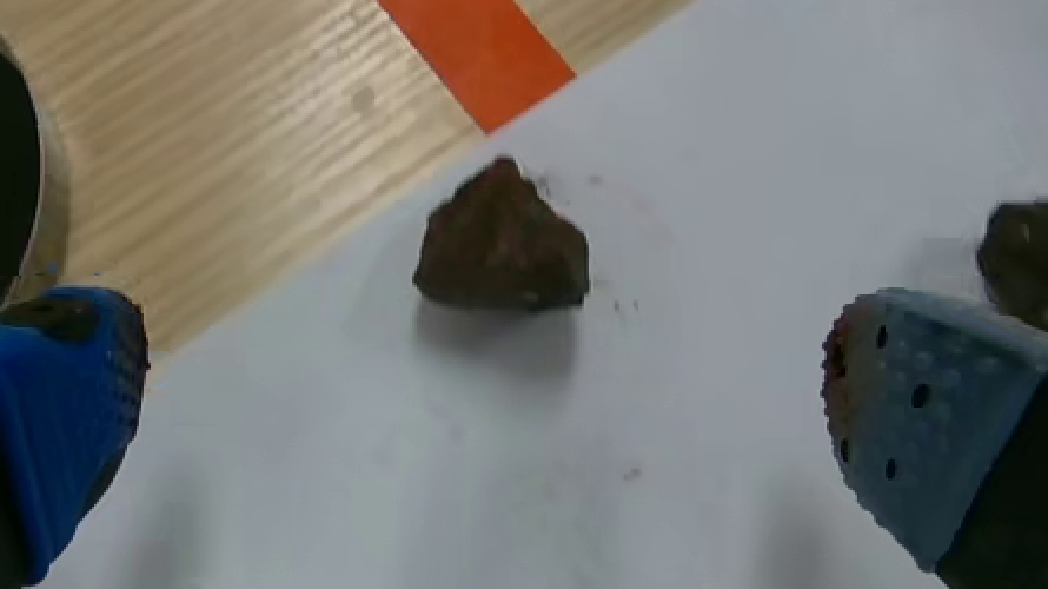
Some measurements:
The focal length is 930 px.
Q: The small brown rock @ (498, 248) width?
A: 2.2 centimeters
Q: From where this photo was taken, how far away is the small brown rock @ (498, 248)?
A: 13.2 centimeters
